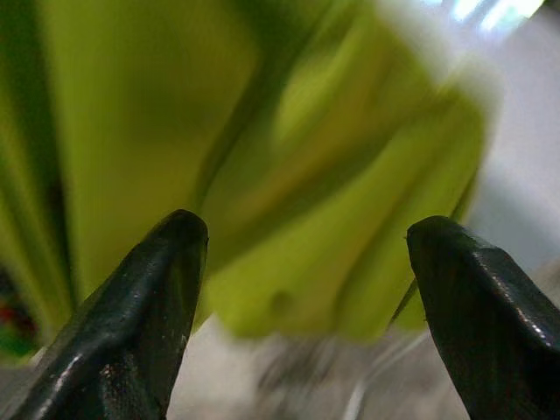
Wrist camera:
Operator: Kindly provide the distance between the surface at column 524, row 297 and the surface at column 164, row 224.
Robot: 7.5 centimeters
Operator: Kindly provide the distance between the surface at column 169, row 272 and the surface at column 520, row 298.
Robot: 6.4 centimeters
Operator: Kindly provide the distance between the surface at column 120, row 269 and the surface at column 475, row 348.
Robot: 7.0 centimeters
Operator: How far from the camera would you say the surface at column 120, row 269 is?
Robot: 6.7 centimeters
